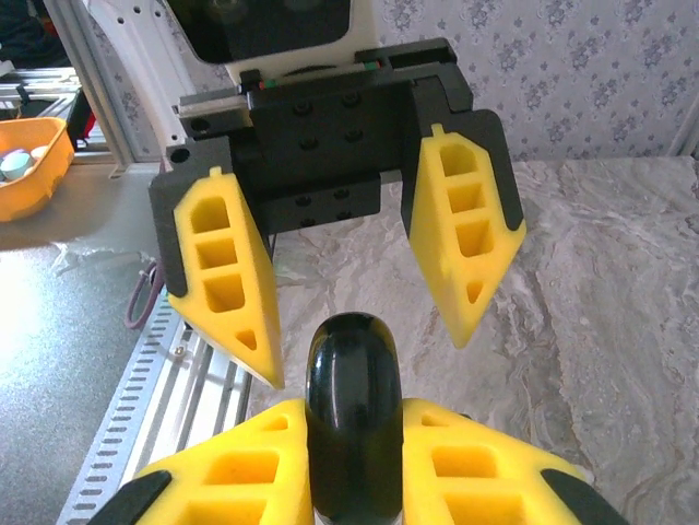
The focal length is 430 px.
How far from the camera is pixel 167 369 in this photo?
1.463ft

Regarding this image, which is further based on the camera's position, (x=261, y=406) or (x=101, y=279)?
(x=101, y=279)

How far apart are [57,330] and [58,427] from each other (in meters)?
0.131

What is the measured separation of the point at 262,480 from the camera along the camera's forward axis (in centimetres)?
7.2

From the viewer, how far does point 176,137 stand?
1.365ft

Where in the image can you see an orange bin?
[28,159]

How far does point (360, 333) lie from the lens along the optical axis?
0.297ft

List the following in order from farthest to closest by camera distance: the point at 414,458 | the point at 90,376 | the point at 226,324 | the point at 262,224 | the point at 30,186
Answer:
the point at 30,186 → the point at 90,376 → the point at 262,224 → the point at 226,324 → the point at 414,458

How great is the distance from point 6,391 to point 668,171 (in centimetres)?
96.7

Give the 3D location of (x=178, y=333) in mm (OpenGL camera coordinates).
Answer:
(-195, -79, -482)

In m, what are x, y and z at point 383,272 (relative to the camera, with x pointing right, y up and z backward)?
(0.042, -0.013, -0.544)

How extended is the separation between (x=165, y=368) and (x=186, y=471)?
0.427 m

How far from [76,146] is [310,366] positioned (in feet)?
2.992

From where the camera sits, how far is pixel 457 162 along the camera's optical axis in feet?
0.445

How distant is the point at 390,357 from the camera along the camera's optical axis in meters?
0.090

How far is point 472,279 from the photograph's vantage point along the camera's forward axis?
0.122m

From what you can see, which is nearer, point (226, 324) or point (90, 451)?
point (226, 324)

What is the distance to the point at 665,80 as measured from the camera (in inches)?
27.75
